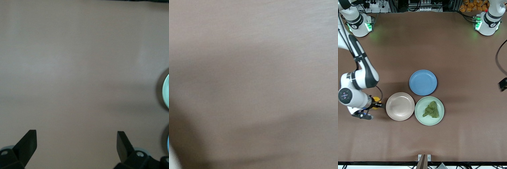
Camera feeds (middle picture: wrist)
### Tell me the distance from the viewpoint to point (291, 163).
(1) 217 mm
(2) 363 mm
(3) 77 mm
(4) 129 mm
(1)

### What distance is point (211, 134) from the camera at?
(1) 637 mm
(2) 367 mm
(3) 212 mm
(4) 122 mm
(3)

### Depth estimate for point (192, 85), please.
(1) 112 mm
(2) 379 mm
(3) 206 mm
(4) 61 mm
(3)

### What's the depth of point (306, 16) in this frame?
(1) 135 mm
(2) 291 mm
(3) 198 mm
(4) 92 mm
(3)

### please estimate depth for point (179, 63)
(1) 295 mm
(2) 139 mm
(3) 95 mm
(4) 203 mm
(4)

